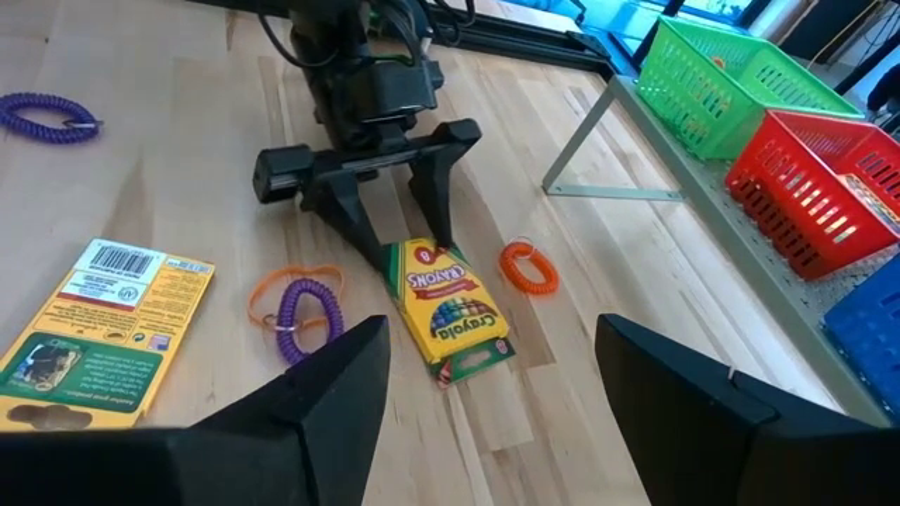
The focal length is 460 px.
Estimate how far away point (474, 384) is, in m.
0.316
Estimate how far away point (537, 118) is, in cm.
56.9
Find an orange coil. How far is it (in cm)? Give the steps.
Location: (521, 250)
Opposite edges: (506, 247), (551, 293)
Span in the image = sqrt((551 - 506)^2 + (293 - 247)^2) = 64 px
Physical span ≈ 5.5 cm
Distance = focal length * physical span / span in the image = 460 * 5.5 / 64 = 39.5 cm
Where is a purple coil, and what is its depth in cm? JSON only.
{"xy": [82, 125], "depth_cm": 32.4}
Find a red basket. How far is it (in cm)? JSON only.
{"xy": [813, 176], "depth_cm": 26.6}
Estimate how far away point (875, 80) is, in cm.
316.0
